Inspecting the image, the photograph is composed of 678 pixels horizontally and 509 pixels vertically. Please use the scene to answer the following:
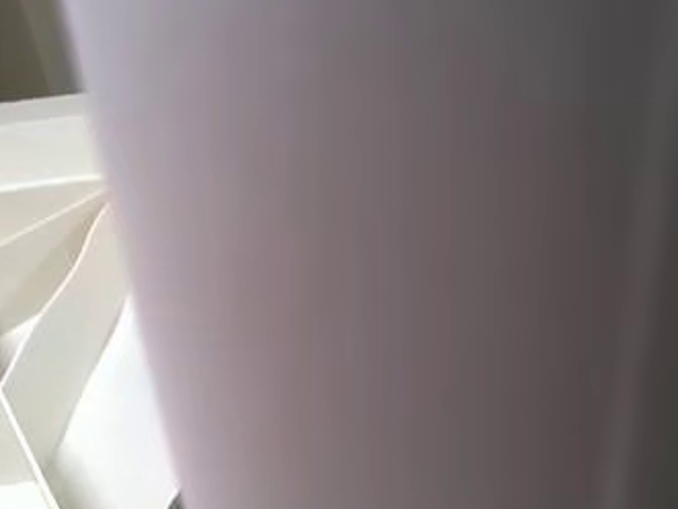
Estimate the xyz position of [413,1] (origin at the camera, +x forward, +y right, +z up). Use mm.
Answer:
(43, 4, 13)

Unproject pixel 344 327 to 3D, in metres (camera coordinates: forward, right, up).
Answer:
(0.050, 0.000, -0.004)

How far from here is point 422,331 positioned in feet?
0.157

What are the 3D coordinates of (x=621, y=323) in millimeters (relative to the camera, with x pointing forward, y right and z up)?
(45, 16, -4)

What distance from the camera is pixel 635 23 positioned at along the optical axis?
41 millimetres

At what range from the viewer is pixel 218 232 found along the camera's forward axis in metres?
0.054

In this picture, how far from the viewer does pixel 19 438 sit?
0.244 m

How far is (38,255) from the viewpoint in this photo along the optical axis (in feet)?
1.130

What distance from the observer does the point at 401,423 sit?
0.164 ft

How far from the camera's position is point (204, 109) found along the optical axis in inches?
2.00

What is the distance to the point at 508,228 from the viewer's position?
4.5 centimetres

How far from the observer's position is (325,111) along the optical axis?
0.046 metres

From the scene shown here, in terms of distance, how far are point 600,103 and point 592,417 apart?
1.8cm

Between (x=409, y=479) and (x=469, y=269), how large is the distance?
0.014m
